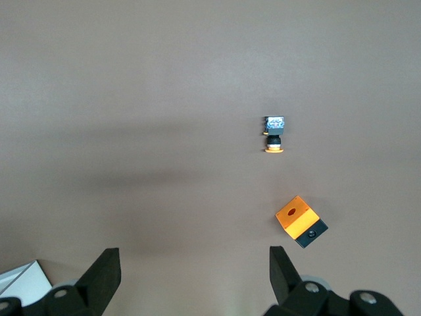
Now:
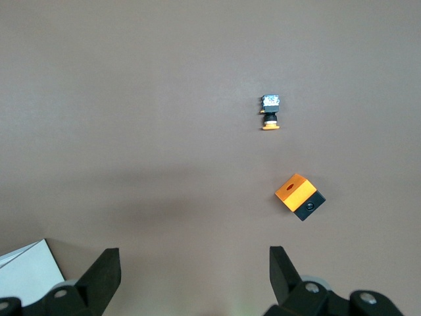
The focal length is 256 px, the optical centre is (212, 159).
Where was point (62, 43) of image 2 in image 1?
[44, 54]
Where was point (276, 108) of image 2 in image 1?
[280, 131]
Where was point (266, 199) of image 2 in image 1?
[266, 221]
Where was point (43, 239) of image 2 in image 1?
[35, 261]
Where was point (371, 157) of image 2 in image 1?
[376, 179]
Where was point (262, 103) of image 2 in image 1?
[265, 123]
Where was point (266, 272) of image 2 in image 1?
[264, 289]
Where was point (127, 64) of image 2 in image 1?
[118, 79]
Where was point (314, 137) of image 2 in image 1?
[319, 159]
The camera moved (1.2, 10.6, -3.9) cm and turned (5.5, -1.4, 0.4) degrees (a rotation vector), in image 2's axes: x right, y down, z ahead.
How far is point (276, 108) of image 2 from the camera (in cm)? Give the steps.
In image 1: (280, 131)
Lens distortion: small
Without the rotation = (280, 131) rotated by (-5.5, 1.4, -0.4) degrees = (286, 155)
Shift in y = 155 - 108 = 47 px
Pixels from centre = 155 - 159 = -4 px
Depth = (focal length * move down - pixels from centre * move ahead) / shift = (256 * 10.6 - (-4) * (-3.9)) / 47 = (2713.6 - 15.6) / 47 = 2698 / 47 = 57.4 cm
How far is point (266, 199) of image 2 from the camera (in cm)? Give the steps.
In image 1: (266, 221)
Lens distortion: small
Without the rotation = (266, 221) rotated by (-5.5, 1.4, -0.4) degrees = (275, 248)
Shift in y = 248 - 199 = 49 px
Pixels from centre = 248 - 159 = 89 px
Depth = (focal length * move down - pixels from centre * move ahead) / shift = (256 * 10.6 - 89 * (-3.9)) / 49 = (2713.6 - (-347.1)) / 49 = 3060.7 / 49 = 62.5 cm
